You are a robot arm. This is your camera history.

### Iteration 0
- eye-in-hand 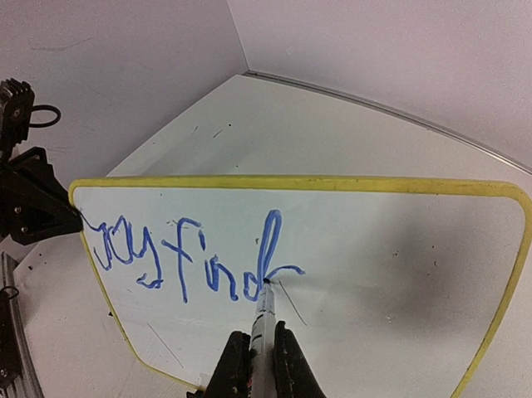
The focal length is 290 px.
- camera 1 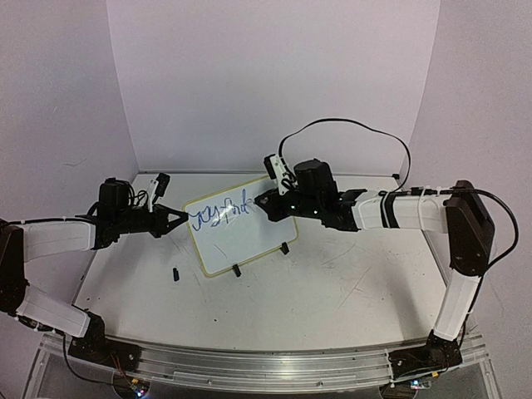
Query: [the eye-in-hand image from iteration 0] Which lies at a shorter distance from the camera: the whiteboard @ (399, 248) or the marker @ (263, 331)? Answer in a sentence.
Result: When the whiteboard @ (399, 248) and the marker @ (263, 331) are compared by distance to the camera, the closer is the marker.
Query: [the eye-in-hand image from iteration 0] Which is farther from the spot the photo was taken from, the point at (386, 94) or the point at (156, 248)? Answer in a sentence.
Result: When the point at (386, 94) and the point at (156, 248) are compared by camera distance, the farther is the point at (386, 94).

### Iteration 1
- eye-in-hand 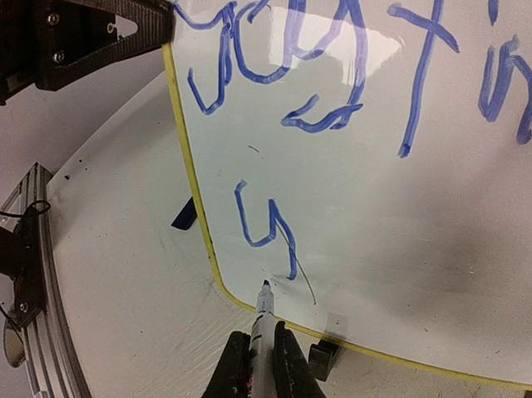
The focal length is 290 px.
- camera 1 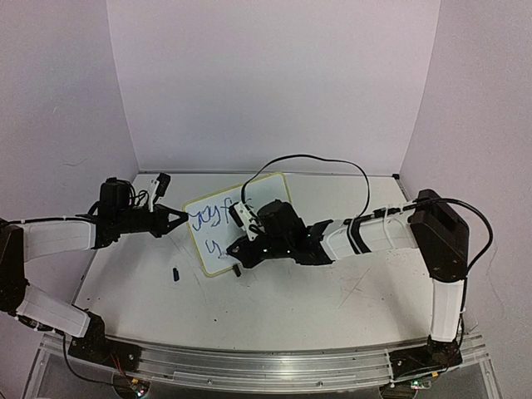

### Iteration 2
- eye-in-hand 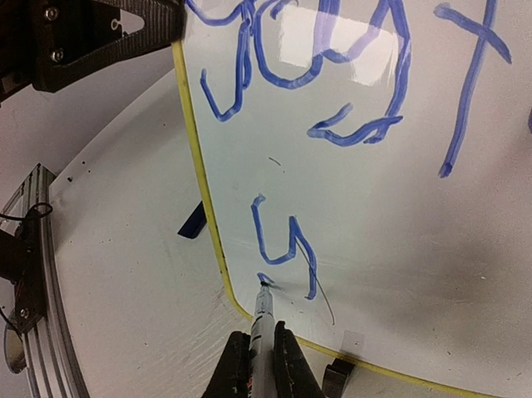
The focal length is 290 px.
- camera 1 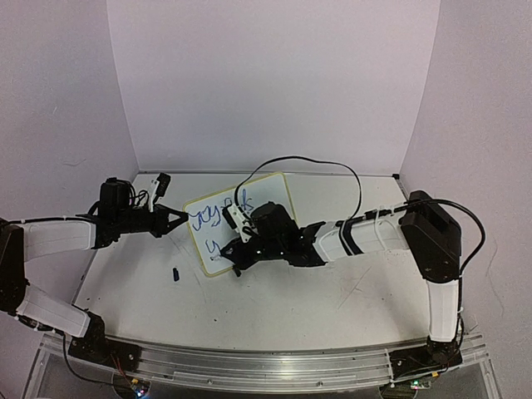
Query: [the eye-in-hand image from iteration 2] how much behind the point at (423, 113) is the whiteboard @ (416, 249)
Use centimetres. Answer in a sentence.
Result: Relative to the point at (423, 113), the whiteboard @ (416, 249) is further back by 2.2 centimetres.
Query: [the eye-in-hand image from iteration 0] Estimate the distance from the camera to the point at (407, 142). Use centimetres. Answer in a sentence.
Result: The estimated depth of the point at (407, 142) from the camera is 39.8 centimetres.
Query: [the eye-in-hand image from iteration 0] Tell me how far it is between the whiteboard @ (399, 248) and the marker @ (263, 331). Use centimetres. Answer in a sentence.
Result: The segment joining the whiteboard @ (399, 248) and the marker @ (263, 331) has a length of 7.2 centimetres.
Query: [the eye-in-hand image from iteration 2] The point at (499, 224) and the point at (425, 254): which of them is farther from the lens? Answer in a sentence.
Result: Seen from the camera, of the point at (499, 224) and the point at (425, 254) the further one is the point at (425, 254).
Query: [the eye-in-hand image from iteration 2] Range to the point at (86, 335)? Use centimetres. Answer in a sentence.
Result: The point at (86, 335) lies at roughly 24.2 centimetres from the camera.
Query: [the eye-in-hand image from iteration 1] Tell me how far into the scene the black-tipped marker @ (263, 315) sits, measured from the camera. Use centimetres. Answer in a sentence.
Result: The black-tipped marker @ (263, 315) lies at roughly 11.1 centimetres from the camera.
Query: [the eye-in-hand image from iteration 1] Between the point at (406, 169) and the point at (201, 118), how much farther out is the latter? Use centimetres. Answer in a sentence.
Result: The front-to-back separation from the point at (406, 169) back to the point at (201, 118) is 3.8 centimetres.
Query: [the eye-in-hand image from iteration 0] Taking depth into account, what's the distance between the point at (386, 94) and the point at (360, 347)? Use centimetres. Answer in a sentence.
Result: The distance of the point at (386, 94) from the point at (360, 347) is about 46.3 centimetres.
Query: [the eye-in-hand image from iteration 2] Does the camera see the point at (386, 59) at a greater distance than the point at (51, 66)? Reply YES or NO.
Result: NO
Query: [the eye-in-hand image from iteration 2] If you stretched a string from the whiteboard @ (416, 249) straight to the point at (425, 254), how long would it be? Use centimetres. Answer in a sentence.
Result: The straight-line distance between the whiteboard @ (416, 249) and the point at (425, 254) is 0.4 centimetres.
